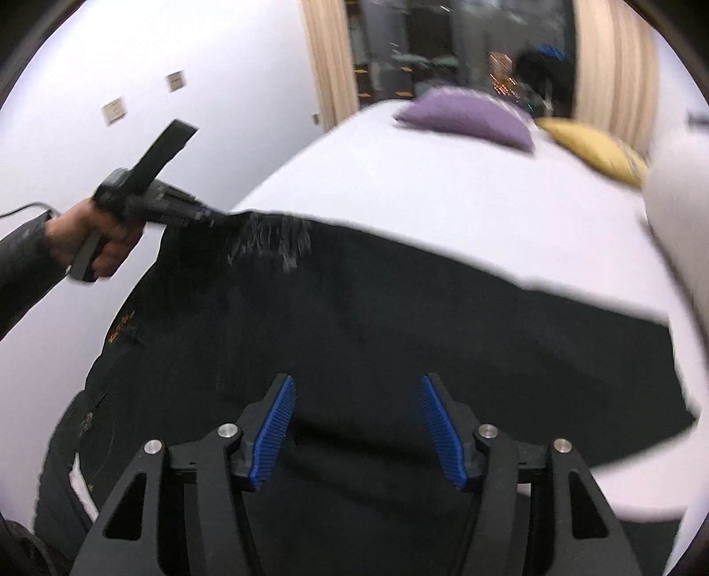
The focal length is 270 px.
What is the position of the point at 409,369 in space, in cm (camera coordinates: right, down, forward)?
(4.4, 5.4, 20.9)

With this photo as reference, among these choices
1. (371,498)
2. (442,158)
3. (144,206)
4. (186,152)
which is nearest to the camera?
(371,498)

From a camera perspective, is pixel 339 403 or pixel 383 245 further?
pixel 383 245

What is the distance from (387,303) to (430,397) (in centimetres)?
15.9

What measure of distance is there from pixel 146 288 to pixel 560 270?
1.831ft

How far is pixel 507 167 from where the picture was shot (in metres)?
0.462

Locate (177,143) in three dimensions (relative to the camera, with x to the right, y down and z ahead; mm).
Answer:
(-200, -178, 224)

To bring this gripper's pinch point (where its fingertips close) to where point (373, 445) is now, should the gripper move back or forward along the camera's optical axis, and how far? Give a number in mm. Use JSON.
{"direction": "forward", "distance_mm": 39}

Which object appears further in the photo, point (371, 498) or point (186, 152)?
point (186, 152)

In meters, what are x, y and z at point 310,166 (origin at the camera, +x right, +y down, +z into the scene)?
(-0.093, -0.290, 0.537)

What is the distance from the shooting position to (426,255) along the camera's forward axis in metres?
0.290

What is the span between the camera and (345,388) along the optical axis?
19.5 cm

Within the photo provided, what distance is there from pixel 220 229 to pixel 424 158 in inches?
16.56

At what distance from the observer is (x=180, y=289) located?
29.9cm

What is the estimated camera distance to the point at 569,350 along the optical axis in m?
0.195

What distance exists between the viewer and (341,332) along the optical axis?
0.241m

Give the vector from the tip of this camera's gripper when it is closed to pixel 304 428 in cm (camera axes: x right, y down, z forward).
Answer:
(-3.7, 5.5, 5.0)

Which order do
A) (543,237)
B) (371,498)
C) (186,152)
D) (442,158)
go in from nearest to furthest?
1. (371,498)
2. (543,237)
3. (442,158)
4. (186,152)

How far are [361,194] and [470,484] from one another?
43.1cm

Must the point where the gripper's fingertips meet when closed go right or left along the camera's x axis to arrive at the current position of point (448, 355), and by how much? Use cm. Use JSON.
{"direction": "right", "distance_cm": 7.6}

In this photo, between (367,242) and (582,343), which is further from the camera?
(367,242)

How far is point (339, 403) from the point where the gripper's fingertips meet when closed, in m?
0.067

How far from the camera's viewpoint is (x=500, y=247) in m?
0.314

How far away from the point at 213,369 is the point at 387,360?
6.35 inches

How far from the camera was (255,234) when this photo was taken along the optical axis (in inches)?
13.57

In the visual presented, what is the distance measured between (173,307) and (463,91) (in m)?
0.941

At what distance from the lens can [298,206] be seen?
0.430m
